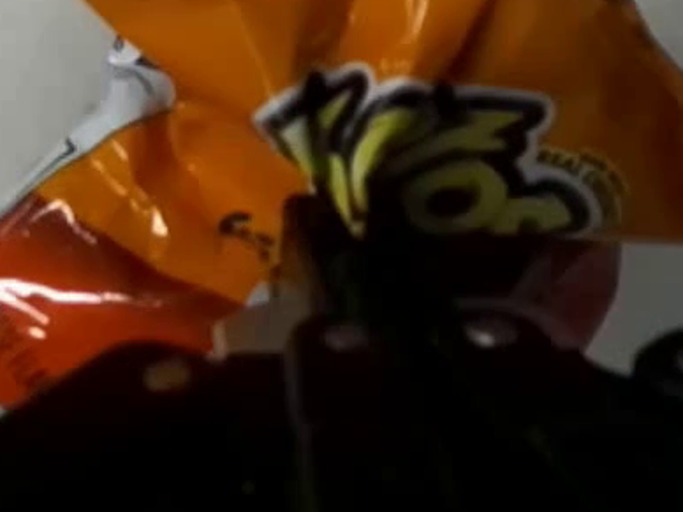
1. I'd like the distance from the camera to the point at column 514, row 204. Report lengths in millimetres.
163 mm
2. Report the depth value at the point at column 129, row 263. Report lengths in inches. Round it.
7 in
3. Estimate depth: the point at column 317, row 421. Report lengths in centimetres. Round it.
11 cm
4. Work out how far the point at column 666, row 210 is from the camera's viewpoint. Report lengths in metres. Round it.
0.17 m
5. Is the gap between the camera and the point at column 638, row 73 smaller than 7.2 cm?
no
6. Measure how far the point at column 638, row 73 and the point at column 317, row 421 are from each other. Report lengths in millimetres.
77 mm
